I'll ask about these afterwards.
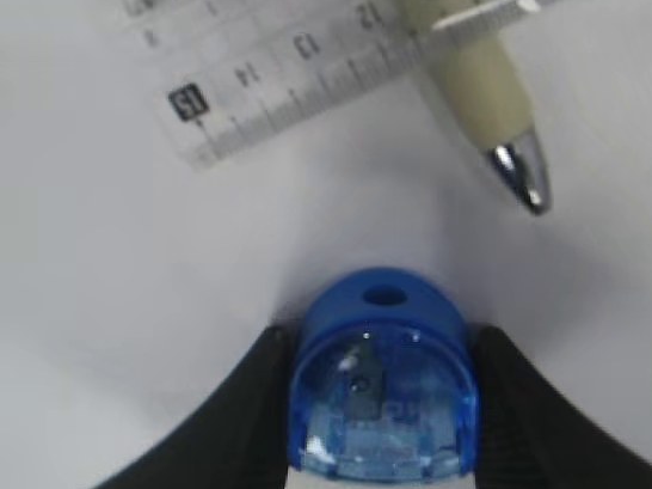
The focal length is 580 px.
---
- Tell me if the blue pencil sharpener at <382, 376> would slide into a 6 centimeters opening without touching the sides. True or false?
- True.
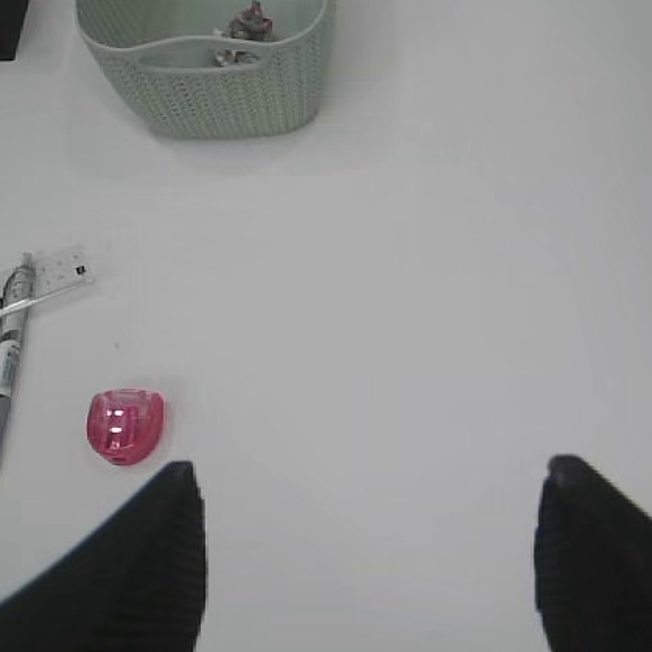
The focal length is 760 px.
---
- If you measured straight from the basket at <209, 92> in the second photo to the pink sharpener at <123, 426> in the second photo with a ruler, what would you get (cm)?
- 20.5 centimeters.
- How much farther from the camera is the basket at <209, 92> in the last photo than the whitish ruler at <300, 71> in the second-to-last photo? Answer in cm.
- 37.6 centimeters.
